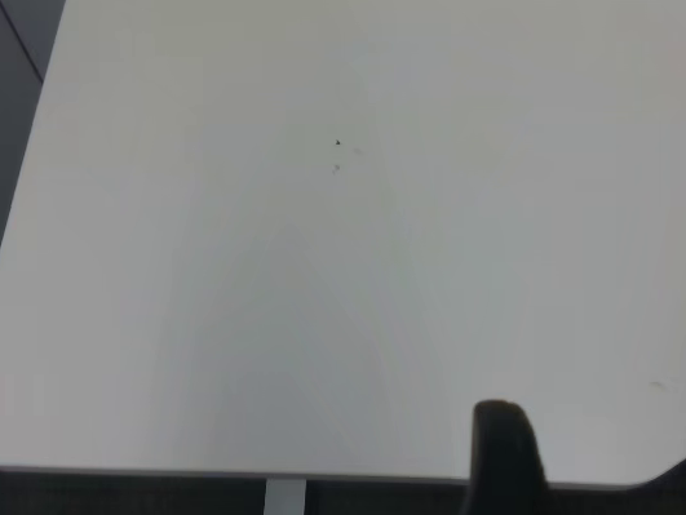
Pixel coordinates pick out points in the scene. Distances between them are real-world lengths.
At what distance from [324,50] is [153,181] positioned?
0.164m

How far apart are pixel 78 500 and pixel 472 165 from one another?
3.271 feet

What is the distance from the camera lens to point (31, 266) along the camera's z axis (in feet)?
1.700

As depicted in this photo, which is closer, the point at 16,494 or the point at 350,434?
the point at 350,434

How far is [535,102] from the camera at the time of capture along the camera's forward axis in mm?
572

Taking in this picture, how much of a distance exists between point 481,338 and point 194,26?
1.075 feet

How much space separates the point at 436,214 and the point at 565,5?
0.218m

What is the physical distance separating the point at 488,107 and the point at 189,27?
0.235m

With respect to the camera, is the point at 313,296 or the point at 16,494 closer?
the point at 313,296

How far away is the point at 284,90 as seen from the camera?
583mm

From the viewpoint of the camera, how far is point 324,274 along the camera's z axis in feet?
1.669

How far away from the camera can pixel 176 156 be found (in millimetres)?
557

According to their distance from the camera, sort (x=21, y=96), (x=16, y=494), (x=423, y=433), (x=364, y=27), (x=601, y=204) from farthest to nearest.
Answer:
(x=16, y=494) > (x=21, y=96) > (x=364, y=27) > (x=601, y=204) > (x=423, y=433)

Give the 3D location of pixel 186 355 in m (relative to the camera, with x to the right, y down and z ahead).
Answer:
(-0.095, 0.060, 0.484)

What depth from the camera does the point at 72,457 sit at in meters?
0.455

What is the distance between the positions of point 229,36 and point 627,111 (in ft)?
0.981

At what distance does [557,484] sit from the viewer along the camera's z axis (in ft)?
1.456

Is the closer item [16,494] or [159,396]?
[159,396]

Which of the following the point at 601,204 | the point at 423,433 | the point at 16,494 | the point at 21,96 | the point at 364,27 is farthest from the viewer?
the point at 16,494

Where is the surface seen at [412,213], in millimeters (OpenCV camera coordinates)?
(47, -30, 529)

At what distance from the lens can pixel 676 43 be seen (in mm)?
595

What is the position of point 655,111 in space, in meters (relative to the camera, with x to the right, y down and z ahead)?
(0.224, -0.105, 0.566)

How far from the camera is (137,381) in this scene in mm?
477
